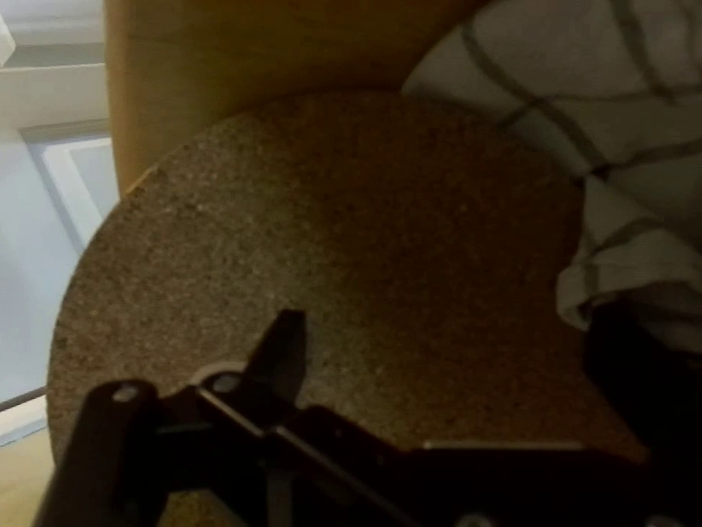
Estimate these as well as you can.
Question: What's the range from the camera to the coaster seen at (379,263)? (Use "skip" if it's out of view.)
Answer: Around 15.6 cm.

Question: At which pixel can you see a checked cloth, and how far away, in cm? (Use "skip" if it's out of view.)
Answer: (665,124), 13.5 cm

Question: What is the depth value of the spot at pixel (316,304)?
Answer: Around 15.7 cm.

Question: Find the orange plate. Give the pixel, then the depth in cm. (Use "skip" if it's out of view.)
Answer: skip

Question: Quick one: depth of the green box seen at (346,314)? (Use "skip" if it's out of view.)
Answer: skip

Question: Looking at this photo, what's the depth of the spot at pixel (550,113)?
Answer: Around 14.8 cm.

